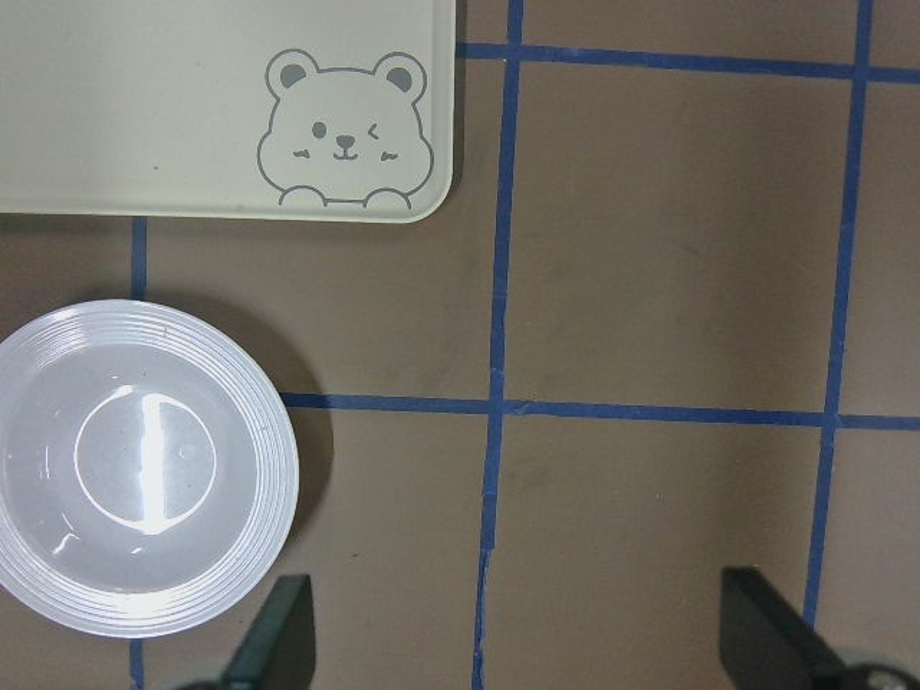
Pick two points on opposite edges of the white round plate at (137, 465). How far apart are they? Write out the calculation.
True size ≈ 22.5 cm
Opposite edges: (149, 304), (149, 637)
Apparent size = 637 - 304 = 333 px
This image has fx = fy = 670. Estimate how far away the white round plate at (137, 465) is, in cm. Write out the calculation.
Depth = focal length · true size / apparent size = 670 · 22.5 / 333 = 45.3 cm
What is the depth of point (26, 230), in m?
0.445
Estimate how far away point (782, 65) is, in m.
0.448
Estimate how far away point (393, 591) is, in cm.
48.0
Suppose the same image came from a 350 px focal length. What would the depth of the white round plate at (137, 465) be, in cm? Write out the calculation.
Depth = focal length · true size / apparent size = 350 · 22.5 / 333 = 23.6 cm
